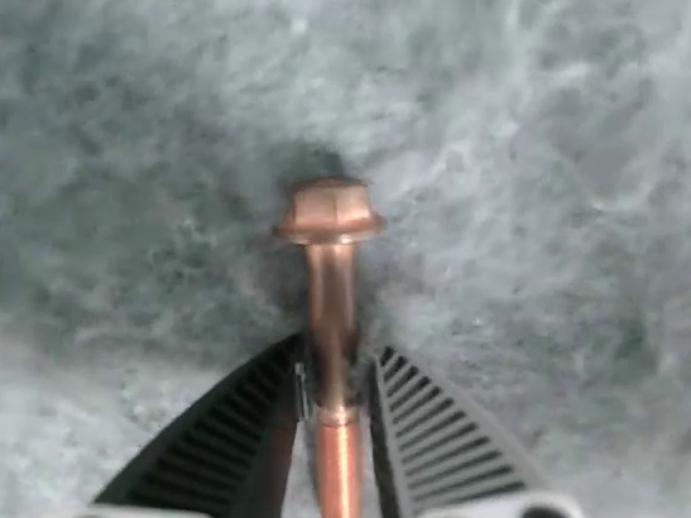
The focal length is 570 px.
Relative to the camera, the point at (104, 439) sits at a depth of 11.6 cm.
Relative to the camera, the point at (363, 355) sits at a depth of 11.7 cm.
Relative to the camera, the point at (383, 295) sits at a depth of 11.5 cm.
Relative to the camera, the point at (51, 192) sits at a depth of 10.5 cm.
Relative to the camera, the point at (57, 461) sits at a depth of 11.6 cm.
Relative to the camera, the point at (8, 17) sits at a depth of 9.8 cm.
